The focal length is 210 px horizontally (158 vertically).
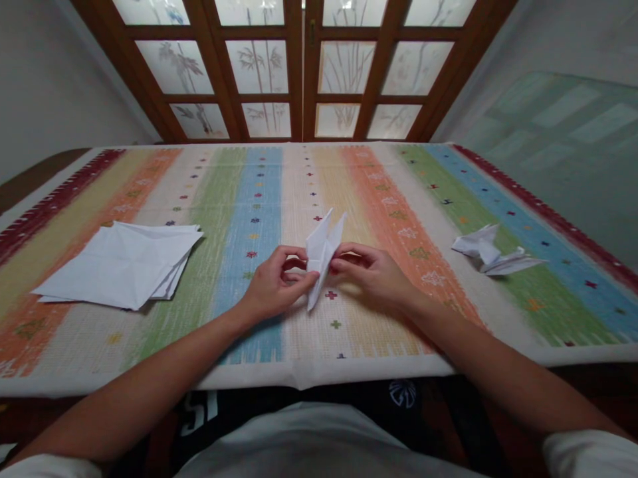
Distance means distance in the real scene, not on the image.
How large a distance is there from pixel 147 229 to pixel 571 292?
0.848 meters

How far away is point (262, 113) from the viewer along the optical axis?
1789 millimetres

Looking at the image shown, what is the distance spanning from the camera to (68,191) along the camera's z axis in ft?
1.691

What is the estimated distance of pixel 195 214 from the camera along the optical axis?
0.478m

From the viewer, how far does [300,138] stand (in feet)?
6.837

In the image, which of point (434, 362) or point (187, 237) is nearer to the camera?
point (434, 362)

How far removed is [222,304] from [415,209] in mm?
512

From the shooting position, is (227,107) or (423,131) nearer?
(227,107)

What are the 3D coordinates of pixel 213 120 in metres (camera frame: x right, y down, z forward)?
(-0.943, -1.396, 1.777)

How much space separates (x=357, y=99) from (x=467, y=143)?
3.519ft

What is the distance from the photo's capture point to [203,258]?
1.304 feet

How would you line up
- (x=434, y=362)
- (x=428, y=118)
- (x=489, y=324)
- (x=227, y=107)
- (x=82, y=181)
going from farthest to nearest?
(x=428, y=118), (x=227, y=107), (x=82, y=181), (x=489, y=324), (x=434, y=362)

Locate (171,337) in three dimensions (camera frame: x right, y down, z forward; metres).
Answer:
(-0.227, 0.202, 0.298)

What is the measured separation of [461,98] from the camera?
1691 mm

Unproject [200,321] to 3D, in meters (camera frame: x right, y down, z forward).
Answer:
(-0.192, 0.178, 0.317)

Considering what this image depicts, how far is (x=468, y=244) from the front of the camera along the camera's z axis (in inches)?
17.38

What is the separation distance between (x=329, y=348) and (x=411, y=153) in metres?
0.818

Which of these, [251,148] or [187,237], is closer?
[187,237]

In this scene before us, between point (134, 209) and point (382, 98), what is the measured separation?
2154mm

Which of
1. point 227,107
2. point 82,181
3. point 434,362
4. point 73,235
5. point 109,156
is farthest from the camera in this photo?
point 227,107

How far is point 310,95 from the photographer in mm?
1709

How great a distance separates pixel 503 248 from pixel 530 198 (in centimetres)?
29.5

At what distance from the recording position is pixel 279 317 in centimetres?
33.0
